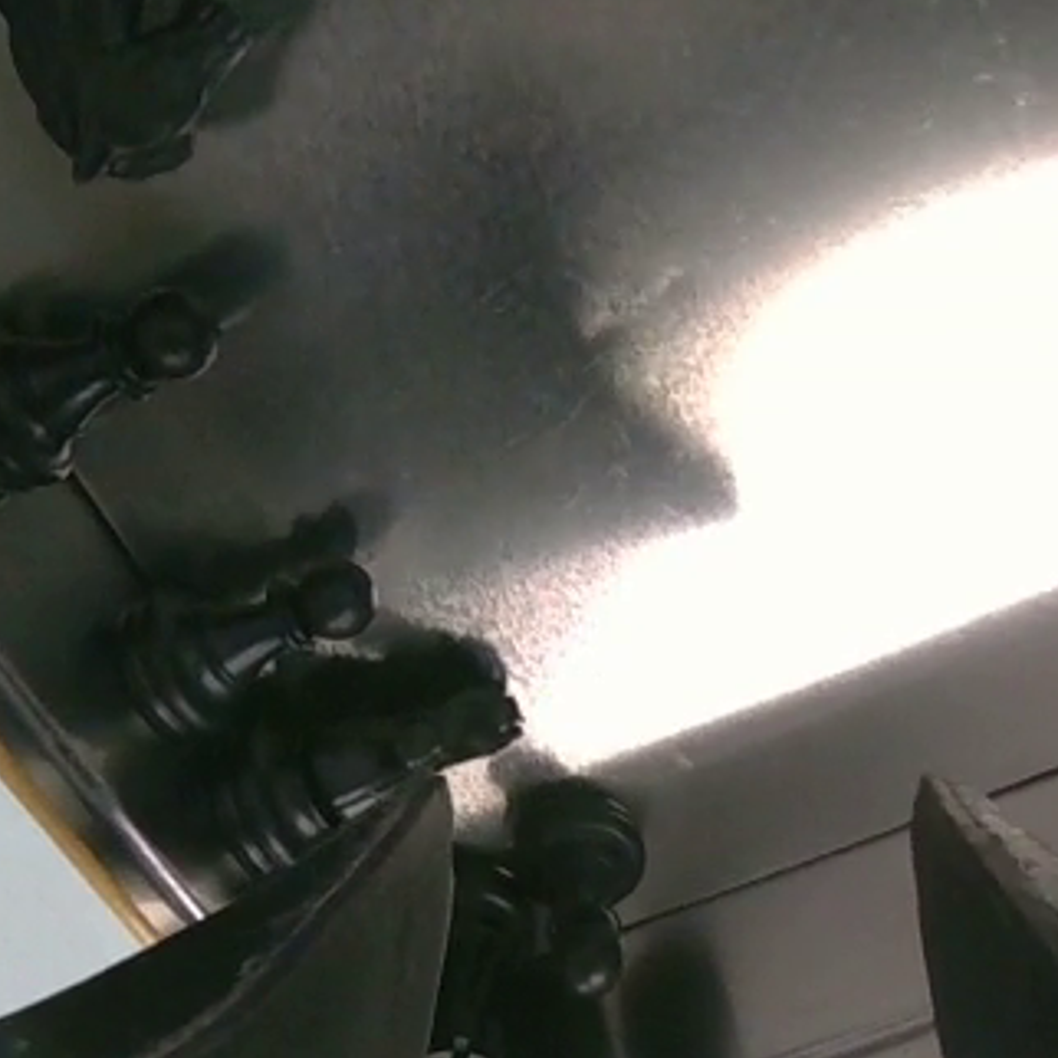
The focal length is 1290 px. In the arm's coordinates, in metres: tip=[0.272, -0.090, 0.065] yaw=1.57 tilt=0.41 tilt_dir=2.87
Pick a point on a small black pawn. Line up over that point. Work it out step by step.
Small black pawn: pixel (14, 402)
Spot straight below the gripper: (641, 588)
Gap right in the picture ≈ -0.074 m
Gap up in the picture ≈ 0.040 m
Picture right, in the arm's axes = (cos(yaw), sin(yaw)) = (cos(1.57), sin(1.57)) = (0.001, 1.000)
Picture up, in the arm's axes = (-sin(yaw), cos(yaw)) = (-1.000, 0.001)
Move = gap right × picture right + gap up × picture up = -0.074 × (0.001, 1.000) + 0.040 × (-1.000, 0.001) = (-0.040, -0.074) m
Goal = tip + move = (0.272, -0.090) + (-0.040, -0.074) = (0.232, -0.164) m
Length of the move = √((-0.040)² + (-0.074)²) = 0.084 m
Lined up to begin with (within 0.02 m)? 0.084 ≥ 0.02, so no
